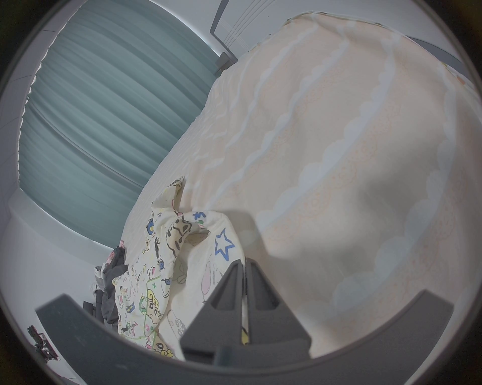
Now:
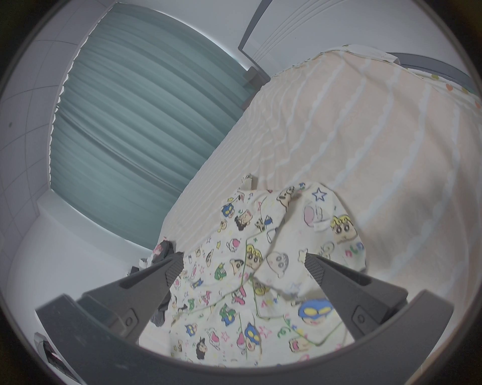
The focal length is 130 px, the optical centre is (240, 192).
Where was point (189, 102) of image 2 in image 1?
[154, 90]
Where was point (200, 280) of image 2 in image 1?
[132, 304]
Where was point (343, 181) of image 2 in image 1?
[291, 217]
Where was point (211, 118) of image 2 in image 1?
[177, 108]
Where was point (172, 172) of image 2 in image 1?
[134, 167]
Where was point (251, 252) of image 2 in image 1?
[152, 300]
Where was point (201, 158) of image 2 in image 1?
[165, 151]
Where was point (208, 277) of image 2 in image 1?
[136, 305]
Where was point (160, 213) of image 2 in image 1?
[124, 211]
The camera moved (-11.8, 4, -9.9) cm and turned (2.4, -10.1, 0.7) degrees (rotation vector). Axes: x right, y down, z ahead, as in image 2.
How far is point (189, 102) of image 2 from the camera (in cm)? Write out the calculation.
In image 1: (154, 90)
Lens distortion: too large to triangulate
Depth by eye: about 118.4 cm
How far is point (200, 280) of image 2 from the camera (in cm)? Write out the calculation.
In image 1: (132, 304)
Lens distortion: too large to triangulate
Depth by eye: about 34.1 cm
